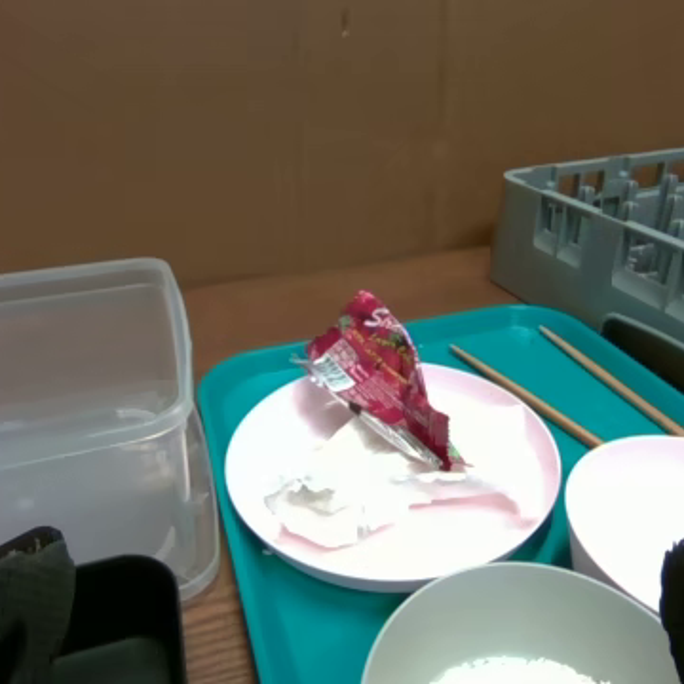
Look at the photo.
- how much to move the arm left or right and up or down so it lines up with the teal tray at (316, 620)
Report lengths in mm.
= left by 25 and down by 165
- How far does the thin tan wooden chopstick at (572, 428) sit to either side of the jaws (mm)?
= right by 127
- In the left-right direction, how far is the bowl at (662, 491) from the fingers (mm)?
= right by 147
- With 510 mm more along my pointing direction, would I still be short of the thin tan wooden chopstick at (572, 428)?
= nope
- What's the range from the camera to the bowl at (662, 491) (mm)?
= 310
- Is the teal tray beyond where the jaws end up after a 70 mm advance along their pointing direction?
= yep
